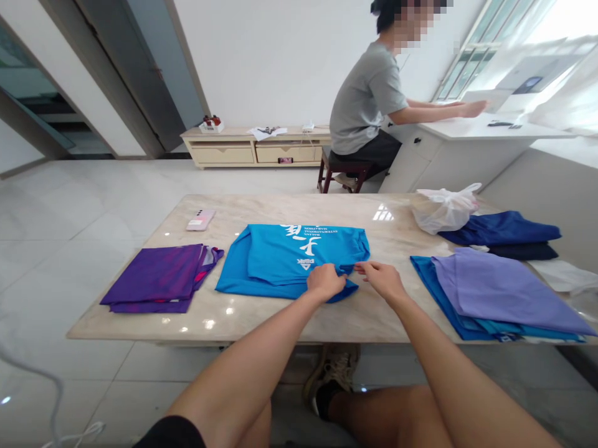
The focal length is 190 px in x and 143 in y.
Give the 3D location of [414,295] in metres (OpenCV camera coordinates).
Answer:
(0.289, 0.239, 0.506)

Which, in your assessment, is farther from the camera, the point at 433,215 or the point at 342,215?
the point at 342,215

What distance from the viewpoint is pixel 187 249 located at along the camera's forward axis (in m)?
0.593

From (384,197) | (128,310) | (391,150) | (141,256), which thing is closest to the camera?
(128,310)

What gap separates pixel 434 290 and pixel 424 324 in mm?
247

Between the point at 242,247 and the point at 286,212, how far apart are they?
10.37 inches

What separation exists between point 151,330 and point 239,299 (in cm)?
20.8

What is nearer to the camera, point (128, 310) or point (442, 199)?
point (128, 310)

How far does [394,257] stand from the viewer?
23.90 inches

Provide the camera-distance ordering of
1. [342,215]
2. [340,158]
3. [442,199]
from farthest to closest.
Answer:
[340,158]
[342,215]
[442,199]

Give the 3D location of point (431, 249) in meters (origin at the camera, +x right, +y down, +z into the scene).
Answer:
(0.423, 0.110, 0.649)

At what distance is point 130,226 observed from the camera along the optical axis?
1424 mm

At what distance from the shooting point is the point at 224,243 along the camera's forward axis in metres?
0.623

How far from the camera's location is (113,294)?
45.3 cm

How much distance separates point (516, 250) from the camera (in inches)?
23.48

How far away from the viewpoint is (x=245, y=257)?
570 millimetres

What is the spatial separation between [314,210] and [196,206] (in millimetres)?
488

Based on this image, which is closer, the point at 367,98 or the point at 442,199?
the point at 442,199

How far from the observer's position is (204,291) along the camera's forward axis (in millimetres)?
488

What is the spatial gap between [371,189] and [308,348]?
147.5 cm

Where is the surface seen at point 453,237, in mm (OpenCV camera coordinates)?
(503, 58, 669)

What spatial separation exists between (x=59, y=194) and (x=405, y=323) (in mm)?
2664

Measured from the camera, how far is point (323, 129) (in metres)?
1.846
